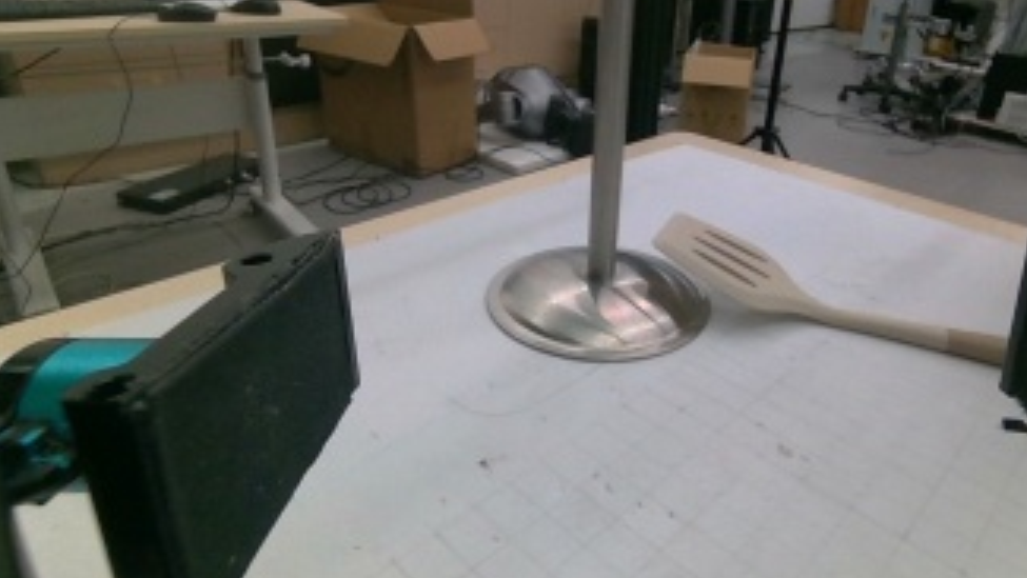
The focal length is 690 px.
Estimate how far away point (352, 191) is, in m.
2.153
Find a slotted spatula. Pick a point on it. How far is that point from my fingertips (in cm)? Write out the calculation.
Where the fingertips would meet: pixel (668, 269), depth ≈ 11.4 cm
Slotted spatula: pixel (741, 273), depth ≈ 45.4 cm
Forward = object depth - fingertip depth = 45.4 - 11.4 = 34.0 cm
Right of the fingertips ≈ 7.7 cm
Down from the fingertips ≈ 2.5 cm
Straight-line distance = √(forward² + right² + down²) = √(34.0² + 7.7² + 2.5²) = 35.0 cm
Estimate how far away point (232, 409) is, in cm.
6.2
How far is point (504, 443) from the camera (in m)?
0.333
